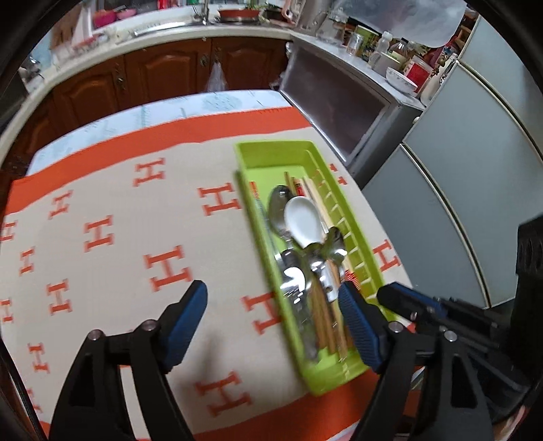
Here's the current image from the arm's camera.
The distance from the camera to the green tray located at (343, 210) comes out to 25 cm.
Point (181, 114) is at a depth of 34 cm.
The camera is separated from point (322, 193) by 28 cm.
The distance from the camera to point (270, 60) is 76 cm.
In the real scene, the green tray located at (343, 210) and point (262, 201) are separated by 10 cm, point to point.
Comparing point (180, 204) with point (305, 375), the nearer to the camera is point (305, 375).
